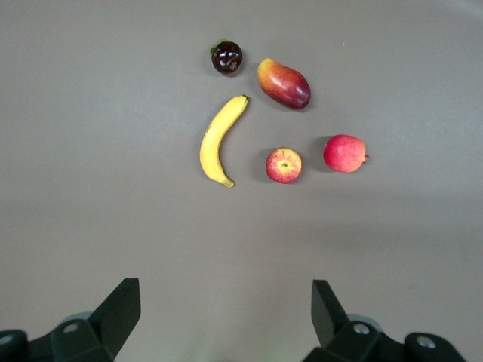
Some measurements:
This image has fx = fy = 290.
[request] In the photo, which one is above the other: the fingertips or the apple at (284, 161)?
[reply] the apple at (284, 161)
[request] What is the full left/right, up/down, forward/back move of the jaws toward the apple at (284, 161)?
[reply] 8.7 cm to the right, then 7.0 cm up, then 40.7 cm forward
